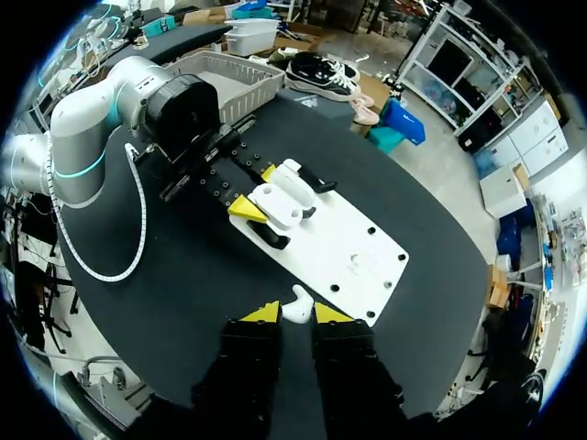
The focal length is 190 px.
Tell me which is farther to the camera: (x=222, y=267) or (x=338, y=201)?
(x=338, y=201)

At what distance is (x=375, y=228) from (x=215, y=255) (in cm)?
26.9

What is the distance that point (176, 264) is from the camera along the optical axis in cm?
26.7

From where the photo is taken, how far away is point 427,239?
359 millimetres

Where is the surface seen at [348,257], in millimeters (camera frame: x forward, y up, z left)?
(308, -44, -83)

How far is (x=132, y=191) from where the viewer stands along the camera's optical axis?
28.4 cm

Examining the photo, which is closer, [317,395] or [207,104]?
[207,104]

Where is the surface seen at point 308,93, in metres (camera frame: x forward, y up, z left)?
(0.599, 0.520, -0.042)

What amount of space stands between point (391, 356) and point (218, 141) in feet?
1.419

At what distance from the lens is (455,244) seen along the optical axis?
1.227 ft

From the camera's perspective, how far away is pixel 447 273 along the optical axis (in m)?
0.345

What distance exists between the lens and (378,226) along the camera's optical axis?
13.53 inches

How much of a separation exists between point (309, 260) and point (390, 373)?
286 millimetres

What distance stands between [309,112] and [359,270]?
1.235 ft

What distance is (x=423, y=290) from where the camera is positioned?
32.3 cm

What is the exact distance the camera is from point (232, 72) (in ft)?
1.290

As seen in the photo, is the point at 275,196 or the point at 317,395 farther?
the point at 317,395
